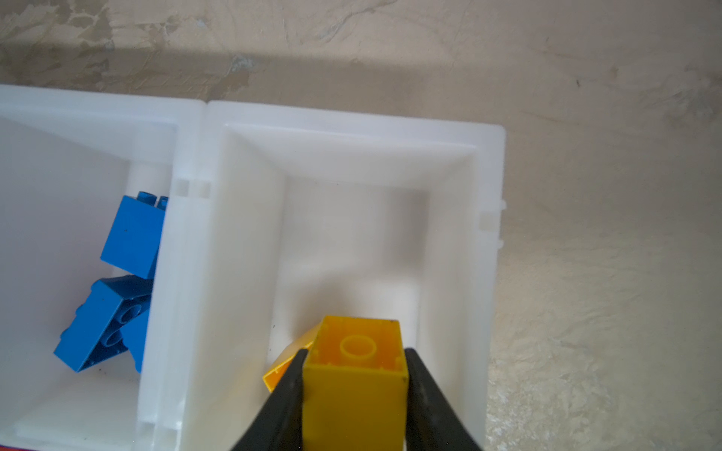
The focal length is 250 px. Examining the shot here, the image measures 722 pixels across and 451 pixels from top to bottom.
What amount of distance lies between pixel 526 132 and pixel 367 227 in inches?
4.94

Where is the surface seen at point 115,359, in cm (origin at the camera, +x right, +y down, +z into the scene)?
(-17.0, 9.1, 17.8)

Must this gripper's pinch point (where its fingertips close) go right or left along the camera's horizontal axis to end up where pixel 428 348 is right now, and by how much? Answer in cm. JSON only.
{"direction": "right", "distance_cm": 4.0}

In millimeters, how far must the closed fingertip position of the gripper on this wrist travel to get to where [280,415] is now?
35

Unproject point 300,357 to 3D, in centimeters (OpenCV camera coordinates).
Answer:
(-1.9, 4.4, 8.7)

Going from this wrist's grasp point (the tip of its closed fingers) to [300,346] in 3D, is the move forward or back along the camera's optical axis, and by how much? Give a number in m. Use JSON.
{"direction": "forward", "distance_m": 0.044}

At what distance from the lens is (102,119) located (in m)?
0.110

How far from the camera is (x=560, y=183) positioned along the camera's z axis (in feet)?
0.559

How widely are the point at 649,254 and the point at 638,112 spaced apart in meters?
0.089

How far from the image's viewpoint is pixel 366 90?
184mm

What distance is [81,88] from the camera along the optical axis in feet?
0.655

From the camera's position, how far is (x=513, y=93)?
0.177 metres

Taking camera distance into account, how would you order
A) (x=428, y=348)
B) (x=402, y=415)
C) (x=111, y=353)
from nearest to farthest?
(x=402, y=415) → (x=428, y=348) → (x=111, y=353)

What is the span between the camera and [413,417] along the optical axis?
0.255ft

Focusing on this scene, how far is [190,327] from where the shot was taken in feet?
0.325

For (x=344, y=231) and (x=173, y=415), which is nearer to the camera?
(x=173, y=415)

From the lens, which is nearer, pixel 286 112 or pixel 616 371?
pixel 286 112

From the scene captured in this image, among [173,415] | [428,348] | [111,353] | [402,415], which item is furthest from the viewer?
[111,353]

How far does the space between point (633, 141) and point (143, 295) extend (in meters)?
0.338

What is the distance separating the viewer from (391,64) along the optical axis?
0.605ft

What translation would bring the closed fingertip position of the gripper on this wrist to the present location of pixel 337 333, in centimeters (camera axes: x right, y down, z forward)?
(-0.6, -1.1, 0.1)

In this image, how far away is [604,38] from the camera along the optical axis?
17.6 cm

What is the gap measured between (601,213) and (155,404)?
0.851 feet

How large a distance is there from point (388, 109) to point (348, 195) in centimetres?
6.5

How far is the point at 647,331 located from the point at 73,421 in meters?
0.345

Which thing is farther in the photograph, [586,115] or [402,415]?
[586,115]

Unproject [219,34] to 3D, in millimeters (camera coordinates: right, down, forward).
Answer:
(-106, -135, 195)
